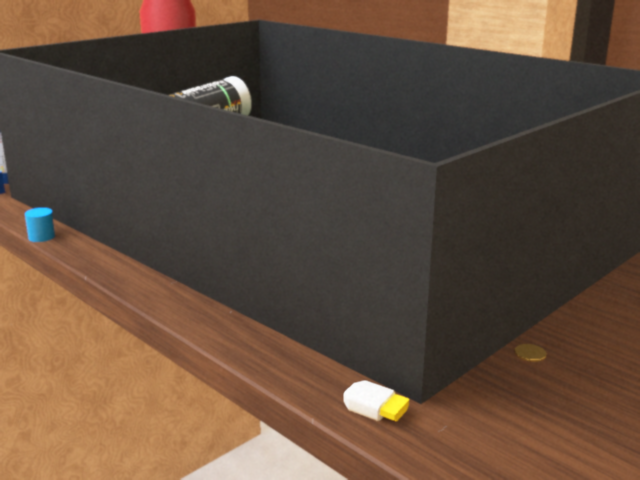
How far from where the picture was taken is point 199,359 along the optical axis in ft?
1.95

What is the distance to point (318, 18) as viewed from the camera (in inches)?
168.40

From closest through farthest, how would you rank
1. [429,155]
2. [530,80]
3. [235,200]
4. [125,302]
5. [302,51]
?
[235,200]
[125,302]
[530,80]
[429,155]
[302,51]

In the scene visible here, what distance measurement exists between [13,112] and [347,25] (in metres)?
3.52

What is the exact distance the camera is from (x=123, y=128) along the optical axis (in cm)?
69.3

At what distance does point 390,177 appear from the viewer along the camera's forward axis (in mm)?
489

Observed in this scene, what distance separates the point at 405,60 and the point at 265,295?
1.465 ft

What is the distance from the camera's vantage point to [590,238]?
0.67 metres

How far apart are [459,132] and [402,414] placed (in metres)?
0.49

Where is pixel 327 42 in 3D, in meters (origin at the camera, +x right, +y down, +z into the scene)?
(0.010, -0.263, 1.023)

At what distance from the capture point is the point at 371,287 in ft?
1.73

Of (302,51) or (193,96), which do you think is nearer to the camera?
(193,96)

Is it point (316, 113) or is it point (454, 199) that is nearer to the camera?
point (454, 199)

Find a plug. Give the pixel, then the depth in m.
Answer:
(375, 401), 0.508 m

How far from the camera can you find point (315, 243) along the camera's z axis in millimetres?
556

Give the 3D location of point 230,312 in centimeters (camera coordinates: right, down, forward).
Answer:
(-7.5, 6.1, 64.8)

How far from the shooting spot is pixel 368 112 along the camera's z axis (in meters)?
1.01

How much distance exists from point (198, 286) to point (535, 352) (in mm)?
291
